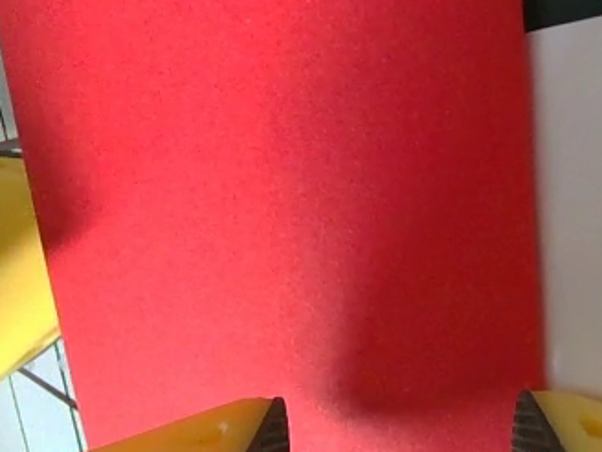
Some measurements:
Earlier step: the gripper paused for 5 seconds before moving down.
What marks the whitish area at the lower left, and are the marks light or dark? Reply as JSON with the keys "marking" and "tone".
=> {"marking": "lines", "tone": "dark"}
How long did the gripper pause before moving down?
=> 5 seconds
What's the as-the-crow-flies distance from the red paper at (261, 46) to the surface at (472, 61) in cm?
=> Roughly 3.2 cm.
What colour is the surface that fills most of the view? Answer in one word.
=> Red
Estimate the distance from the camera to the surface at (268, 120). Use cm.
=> Roughly 10.5 cm.
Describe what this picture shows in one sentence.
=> A close view from a gripper with yellow and black fingers over a broad red surface, with a pale area along the right side and a yellow object at the left edge.
